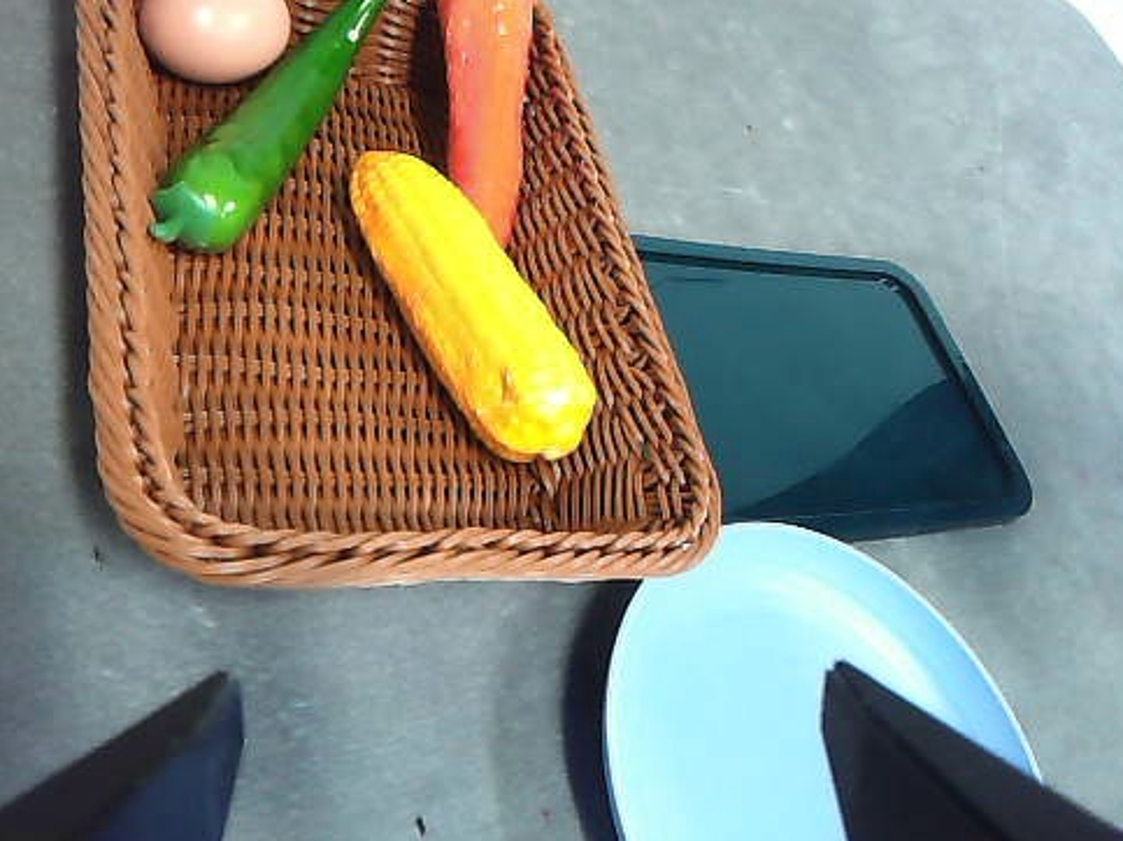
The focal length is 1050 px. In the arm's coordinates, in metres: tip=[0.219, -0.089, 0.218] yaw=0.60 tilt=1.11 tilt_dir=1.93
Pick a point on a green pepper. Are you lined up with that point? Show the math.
Green pepper: at (268, 114)
Going straight down, the gripper lands: below the picture
Offset right in the picture ≈ -0.043 m
Offset up in the picture ≈ 0.285 m
Picture right, in the arm's axes = (cos(yaw), sin(yaw)) = (cos(0.60), sin(0.60)) = (0.825, 0.565)
Picture up, in the arm's axes = (-sin(yaw), cos(yaw)) = (-0.565, 0.825)
Move = offset right × picture right + offset up × picture up = -0.043 × (0.825, 0.565) + 0.285 × (-0.565, 0.825) = (-0.196, 0.211) m
New position = tip + move = (0.219, -0.089) + (-0.196, 0.211) = (0.023, 0.122) m
Length of the move = √((-0.196)² + 0.211²) = 0.288 m
Lined up (within 0.02 m)? 0.288 ≥ 0.02, so no
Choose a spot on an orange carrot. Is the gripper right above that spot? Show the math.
Orange carrot: at (489, 61)
Going straight down, the gripper lands: below the picture
Offset right in the picture ≈ 0.033 m
Offset up in the picture ≈ 0.337 m
Picture right, in the arm's axes = (cos(yaw), sin(yaw)) = (cos(0.60), sin(0.60)) = (0.825, 0.565)
Picture up, in the arm's axes = (-sin(yaw), cos(yaw)) = (-0.565, 0.825)
Move = offset right × picture right + offset up × picture up = 0.033 × (0.825, 0.565) + 0.337 × (-0.565, 0.825) = (-0.163, 0.297) m
New position = tip + move = (0.219, -0.089) + (-0.163, 0.297) = (0.056, 0.208) m
Length of the move = √((-0.163)² + 0.297²) = 0.339 m
Lined up (within 0.02 m)? 0.339 ≥ 0.02, so no
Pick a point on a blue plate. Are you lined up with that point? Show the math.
Blue plate: at (752, 742)
Going straight down, the gripper lands: below the picture
Offset right in the picture ≈ 0.179 m
Offset up in the picture ≈ 0.108 m
Picture right, in the arm's axes = (cos(yaw), sin(yaw)) = (cos(0.60), sin(0.60)) = (0.825, 0.565)
Picture up, in the arm's axes = (-sin(yaw), cos(yaw)) = (-0.565, 0.825)
Move = offset right × picture right + offset up × picture up = 0.179 × (0.825, 0.565) + 0.108 × (-0.565, 0.825) = (0.087, 0.190) m
New position = tip + move = (0.219, -0.089) + (0.087, 0.190) = (0.306, 0.101) m
Length of the move = √(0.087² + 0.190²) = 0.209 m
Lined up (within 0.02 m)? 0.209 ≥ 0.02, so no
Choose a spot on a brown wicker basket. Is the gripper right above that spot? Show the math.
Brown wicker basket: at (403, 558)
Going straight down, the gripper lands: below the picture
Offset right in the picture ≈ 0.021 m
Offset up in the picture ≈ 0.103 m
Picture right, in the arm's axes = (cos(yaw), sin(yaw)) = (cos(0.60), sin(0.60)) = (0.825, 0.565)
Picture up, in the arm's axes = (-sin(yaw), cos(yaw)) = (-0.565, 0.825)
Move = offset right × picture right + offset up × picture up = 0.021 × (0.825, 0.565) + 0.103 × (-0.565, 0.825) = (-0.041, 0.097) m
New position = tip + move = (0.219, -0.089) + (-0.041, 0.097) = (0.178, 0.008) m
Length of the move = √((-0.041)² + 0.097²) = 0.105 m
Lined up (within 0.02 m)? 0.105 ≥ 0.02, so no
